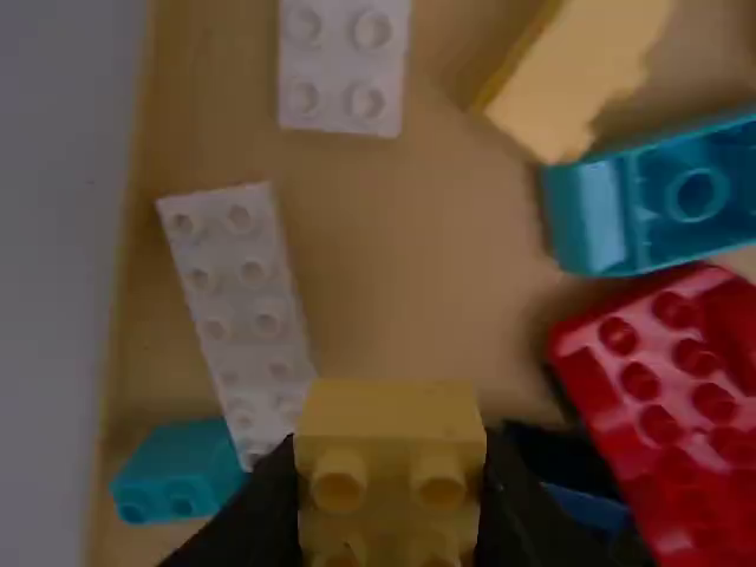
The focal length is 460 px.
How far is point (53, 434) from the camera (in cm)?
17.6
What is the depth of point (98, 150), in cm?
13.7
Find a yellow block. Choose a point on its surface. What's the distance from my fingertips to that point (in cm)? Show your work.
Where the fingertips would meet: pixel (390, 455), depth ≈ 9.5 cm
Yellow block: pixel (579, 58), depth ≈ 9.4 cm
Forward = object depth − fingertip depth = 9.4 − 9.5 = -0.1 cm
Right of the fingertips ≈ 3.9 cm
Down from the fingertips ≈ -8.2 cm
Total distance = √(forward² + right² + down²) = √((-0.1)² + 3.9² + (-8.2)²) = 9.1 cm
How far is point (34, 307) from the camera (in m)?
0.16
